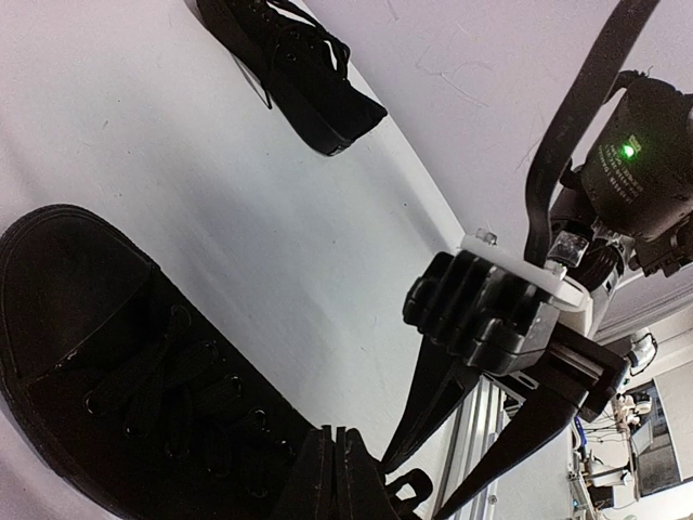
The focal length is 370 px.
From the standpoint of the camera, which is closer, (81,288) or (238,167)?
(81,288)

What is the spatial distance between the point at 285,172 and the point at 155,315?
0.643ft

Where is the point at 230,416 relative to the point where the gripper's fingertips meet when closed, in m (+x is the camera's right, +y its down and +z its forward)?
(-0.039, 0.008, 0.028)

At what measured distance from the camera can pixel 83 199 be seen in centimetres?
15.4

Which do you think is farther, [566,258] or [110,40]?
[110,40]

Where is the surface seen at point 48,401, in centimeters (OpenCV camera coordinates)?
(-9.3, 4.8, 8.6)

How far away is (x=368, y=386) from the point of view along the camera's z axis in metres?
0.264

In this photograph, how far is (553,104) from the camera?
1.650 ft

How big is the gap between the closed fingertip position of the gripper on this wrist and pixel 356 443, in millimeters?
15

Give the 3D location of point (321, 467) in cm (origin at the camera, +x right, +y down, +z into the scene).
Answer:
(-0.4, 4.7, 7.1)

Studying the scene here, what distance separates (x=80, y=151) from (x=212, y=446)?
0.162 meters

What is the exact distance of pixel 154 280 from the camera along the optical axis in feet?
0.420

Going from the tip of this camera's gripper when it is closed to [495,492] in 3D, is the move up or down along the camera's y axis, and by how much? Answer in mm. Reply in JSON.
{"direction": "down", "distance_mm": 201}

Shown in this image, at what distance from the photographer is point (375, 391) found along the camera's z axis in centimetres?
26.7

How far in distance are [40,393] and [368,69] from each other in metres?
0.640

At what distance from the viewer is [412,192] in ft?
1.635

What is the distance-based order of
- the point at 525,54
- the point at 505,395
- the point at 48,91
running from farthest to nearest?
the point at 525,54
the point at 505,395
the point at 48,91

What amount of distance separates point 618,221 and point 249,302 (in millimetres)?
200

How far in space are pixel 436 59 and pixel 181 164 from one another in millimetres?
497

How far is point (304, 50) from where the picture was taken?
305mm

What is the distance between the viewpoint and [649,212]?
11.0 cm

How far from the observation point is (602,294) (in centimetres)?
14.8

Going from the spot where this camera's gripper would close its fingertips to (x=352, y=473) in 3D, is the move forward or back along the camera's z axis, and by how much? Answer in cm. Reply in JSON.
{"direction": "back", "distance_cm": 2.5}

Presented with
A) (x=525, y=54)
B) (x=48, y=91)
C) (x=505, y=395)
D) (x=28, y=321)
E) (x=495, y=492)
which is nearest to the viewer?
(x=28, y=321)

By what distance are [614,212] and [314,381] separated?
0.194 meters

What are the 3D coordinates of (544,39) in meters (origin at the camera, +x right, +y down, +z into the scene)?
(0.332, -0.343, 0.460)

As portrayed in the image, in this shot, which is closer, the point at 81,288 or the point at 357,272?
the point at 81,288
